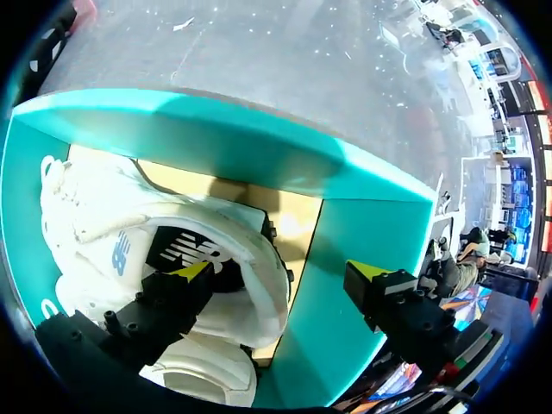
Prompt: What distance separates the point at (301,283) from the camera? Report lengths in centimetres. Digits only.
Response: 20.2

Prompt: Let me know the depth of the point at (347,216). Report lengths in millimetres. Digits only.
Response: 154

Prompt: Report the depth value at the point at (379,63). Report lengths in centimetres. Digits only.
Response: 23.3

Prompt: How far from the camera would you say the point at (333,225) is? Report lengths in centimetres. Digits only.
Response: 17.2

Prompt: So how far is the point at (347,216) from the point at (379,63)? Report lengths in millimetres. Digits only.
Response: 306

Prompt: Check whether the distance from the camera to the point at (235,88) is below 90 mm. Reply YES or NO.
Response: NO

